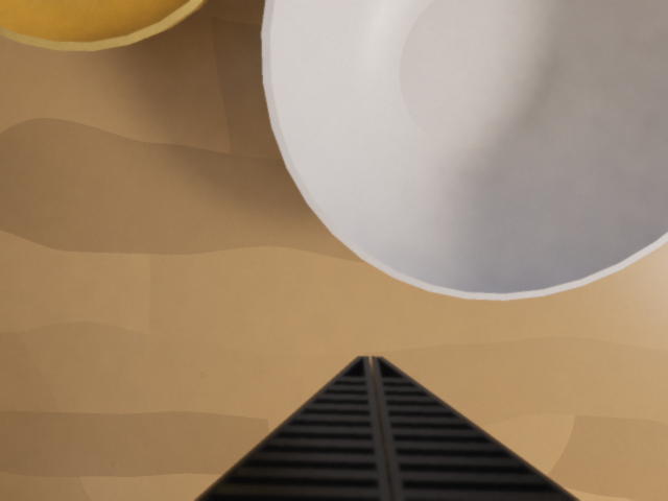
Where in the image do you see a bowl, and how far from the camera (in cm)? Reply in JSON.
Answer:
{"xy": [477, 135], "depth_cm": 21.5}

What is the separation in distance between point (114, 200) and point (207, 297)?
0.240 ft

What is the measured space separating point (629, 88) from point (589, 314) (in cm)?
12.4

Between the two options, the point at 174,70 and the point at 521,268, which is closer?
the point at 521,268

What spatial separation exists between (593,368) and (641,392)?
3.6cm

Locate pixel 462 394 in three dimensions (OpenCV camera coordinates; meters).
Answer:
(0.080, 0.089, 0.274)

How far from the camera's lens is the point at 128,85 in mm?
218

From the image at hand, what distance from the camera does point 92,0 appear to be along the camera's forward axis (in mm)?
191

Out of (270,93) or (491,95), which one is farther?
(491,95)

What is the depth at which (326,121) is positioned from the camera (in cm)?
19.1

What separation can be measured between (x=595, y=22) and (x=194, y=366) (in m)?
0.277

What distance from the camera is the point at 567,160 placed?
0.208 metres

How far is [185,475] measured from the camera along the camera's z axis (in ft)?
1.010

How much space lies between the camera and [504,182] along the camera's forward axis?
216 mm

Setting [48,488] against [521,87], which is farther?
[48,488]

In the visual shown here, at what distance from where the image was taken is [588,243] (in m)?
0.188

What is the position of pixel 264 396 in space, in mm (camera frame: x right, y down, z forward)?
(-44, 93, 281)

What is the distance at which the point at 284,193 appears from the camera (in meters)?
0.234
